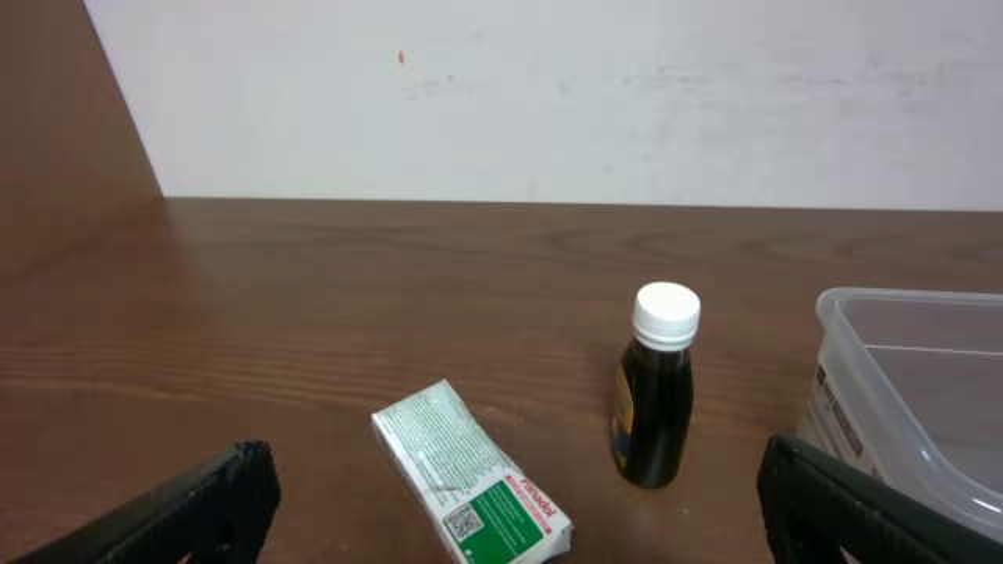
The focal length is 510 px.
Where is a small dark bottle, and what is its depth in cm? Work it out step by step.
Pixel: (652, 397)
Endpoints: (616, 381), (692, 389)
Size in pixels = √((692 - 616)² + (389 - 381)²) = 76 px
Physical size ≈ 3.7 cm
Distance = focal length × physical size / size in pixels = 510 × 3.7 / 76 = 24.8 cm
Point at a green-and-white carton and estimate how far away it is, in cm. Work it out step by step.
Pixel: (499, 522)
Endpoints: (427, 509), (508, 458)
Size in pixels = √((508 - 427)² + (509 - 458)²) = 96 px
Physical size ≈ 4.5 cm
Distance = focal length × physical size / size in pixels = 510 × 4.5 / 96 = 23.9 cm
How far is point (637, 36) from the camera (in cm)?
49.9
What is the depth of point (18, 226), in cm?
50.5
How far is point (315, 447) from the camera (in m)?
0.308
